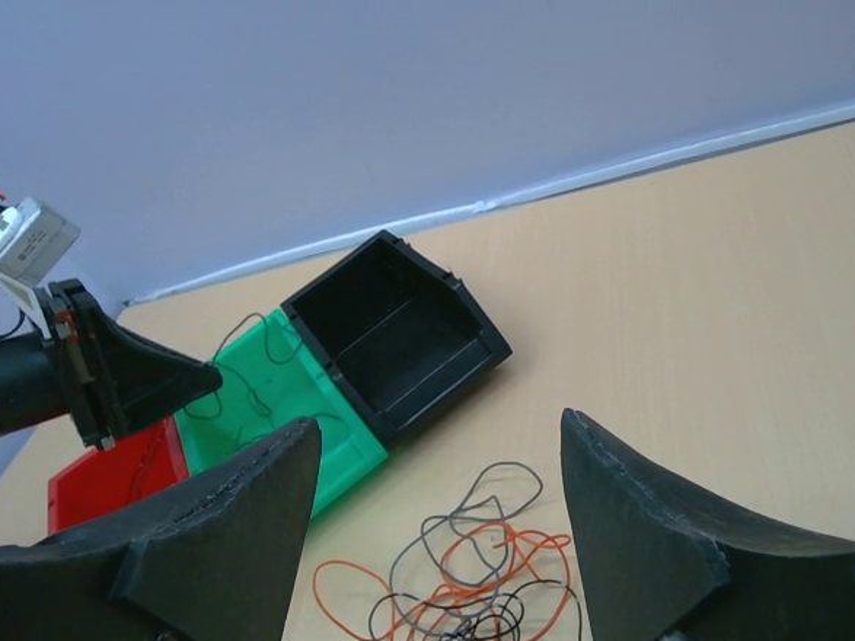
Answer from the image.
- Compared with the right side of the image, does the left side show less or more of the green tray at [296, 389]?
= more
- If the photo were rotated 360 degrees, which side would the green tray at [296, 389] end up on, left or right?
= left
